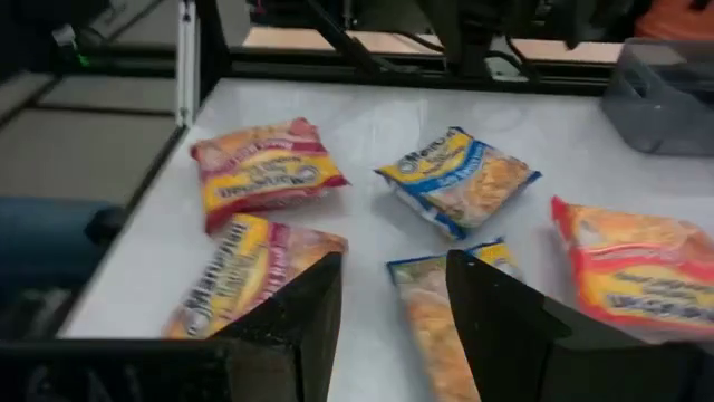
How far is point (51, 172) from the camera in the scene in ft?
5.201

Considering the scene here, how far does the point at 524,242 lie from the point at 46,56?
67.4 cm

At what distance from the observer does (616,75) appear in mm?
458

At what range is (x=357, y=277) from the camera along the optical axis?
30.6 centimetres

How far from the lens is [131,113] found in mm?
1903

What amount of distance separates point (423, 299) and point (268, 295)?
109mm

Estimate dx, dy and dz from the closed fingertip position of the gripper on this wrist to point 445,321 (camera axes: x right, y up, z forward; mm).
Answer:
(48, -61, 135)

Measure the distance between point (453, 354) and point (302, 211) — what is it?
7.56 inches

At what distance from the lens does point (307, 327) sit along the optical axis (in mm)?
63

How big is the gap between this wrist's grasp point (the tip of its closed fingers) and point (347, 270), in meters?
0.206

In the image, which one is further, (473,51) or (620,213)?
(473,51)

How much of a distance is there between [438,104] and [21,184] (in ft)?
6.162

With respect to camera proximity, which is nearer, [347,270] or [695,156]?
[347,270]

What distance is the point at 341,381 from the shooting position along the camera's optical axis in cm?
25.0

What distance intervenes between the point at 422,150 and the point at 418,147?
51mm

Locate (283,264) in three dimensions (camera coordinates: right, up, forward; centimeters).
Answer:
(-5.6, -4.6, 27.2)

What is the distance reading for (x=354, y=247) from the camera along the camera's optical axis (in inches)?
12.88

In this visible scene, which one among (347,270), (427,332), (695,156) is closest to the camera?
(427,332)

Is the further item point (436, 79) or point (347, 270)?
point (436, 79)

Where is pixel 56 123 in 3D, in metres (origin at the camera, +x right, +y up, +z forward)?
(-1.555, 0.409, 1.838)

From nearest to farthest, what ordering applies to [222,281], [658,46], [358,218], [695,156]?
[222,281] < [358,218] < [695,156] < [658,46]

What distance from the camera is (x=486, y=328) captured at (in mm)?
79

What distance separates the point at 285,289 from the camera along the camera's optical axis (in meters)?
0.078

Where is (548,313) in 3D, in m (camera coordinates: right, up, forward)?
(0.035, -0.020, 0.066)

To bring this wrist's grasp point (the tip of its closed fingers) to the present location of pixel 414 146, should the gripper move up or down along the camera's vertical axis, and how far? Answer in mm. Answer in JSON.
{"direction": "up", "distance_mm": 84}

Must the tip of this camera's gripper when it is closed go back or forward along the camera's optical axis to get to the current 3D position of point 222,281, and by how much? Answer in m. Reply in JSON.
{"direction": "forward", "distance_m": 0.155}

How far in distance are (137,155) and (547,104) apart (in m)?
1.733
